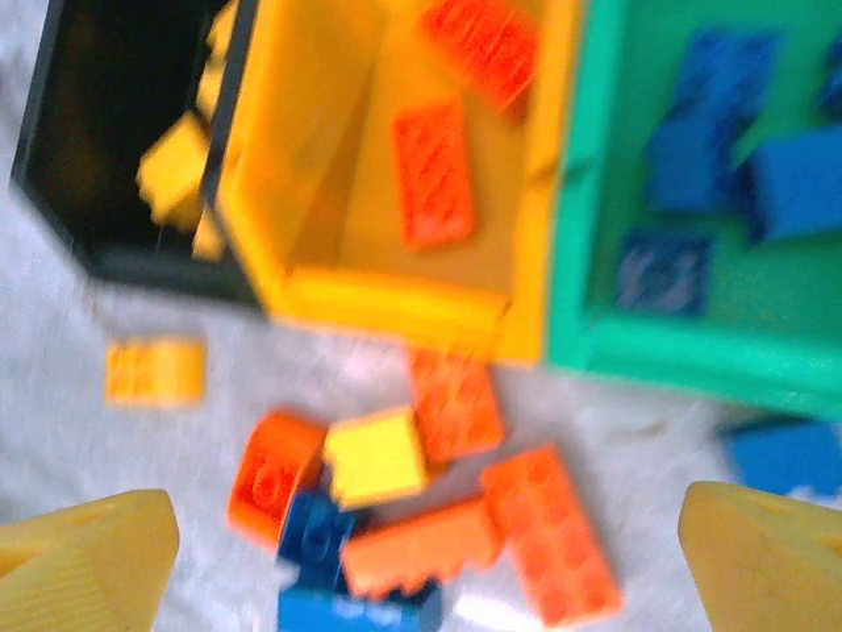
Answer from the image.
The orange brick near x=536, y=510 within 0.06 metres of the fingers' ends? no
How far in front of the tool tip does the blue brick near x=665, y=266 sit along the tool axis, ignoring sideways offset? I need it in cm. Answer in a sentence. To be level with the blue brick near x=665, y=266, the gripper must still advance 11.0 centimetres.
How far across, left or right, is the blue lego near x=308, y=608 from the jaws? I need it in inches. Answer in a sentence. The TCP must translate sideways to align with the blue lego near x=308, y=608, by 1.9 inches left.
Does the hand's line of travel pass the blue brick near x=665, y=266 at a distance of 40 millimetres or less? no
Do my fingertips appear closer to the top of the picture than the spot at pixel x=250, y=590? Yes.
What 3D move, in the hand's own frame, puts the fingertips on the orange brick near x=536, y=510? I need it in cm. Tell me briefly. Move 4.3 centimetres right, 8.0 centimetres down and 7.7 centimetres forward.
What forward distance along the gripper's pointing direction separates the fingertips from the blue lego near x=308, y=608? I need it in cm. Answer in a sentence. In the gripper's forward direction, the gap from the tips to the blue lego near x=308, y=608 measures 7.1 centimetres.
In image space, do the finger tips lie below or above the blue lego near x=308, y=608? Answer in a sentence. In the shot, the finger tips are above the blue lego near x=308, y=608.
